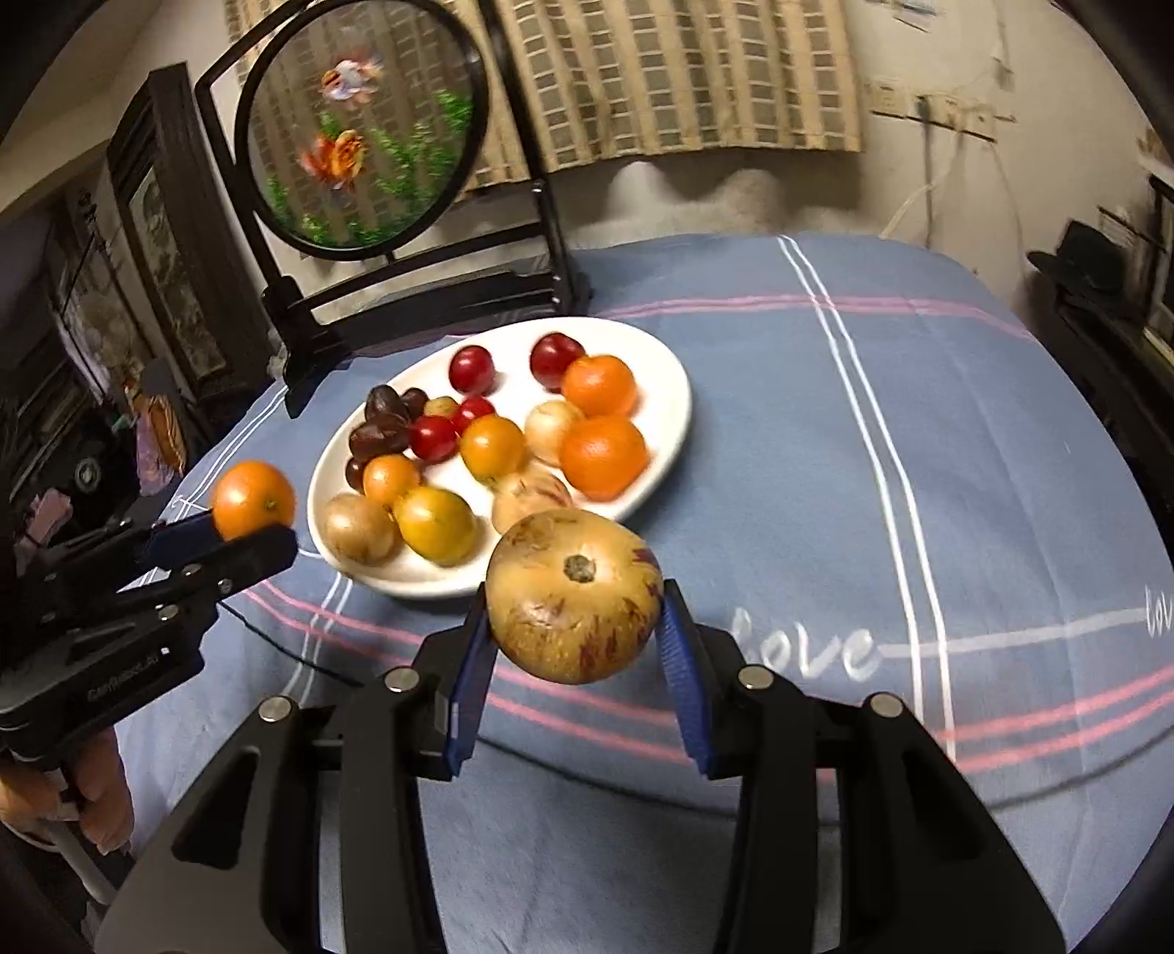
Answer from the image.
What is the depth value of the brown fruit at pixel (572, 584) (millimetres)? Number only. 101
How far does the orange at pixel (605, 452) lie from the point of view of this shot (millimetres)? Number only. 215
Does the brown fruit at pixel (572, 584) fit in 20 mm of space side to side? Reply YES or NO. NO
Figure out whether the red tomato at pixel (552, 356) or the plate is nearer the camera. plate
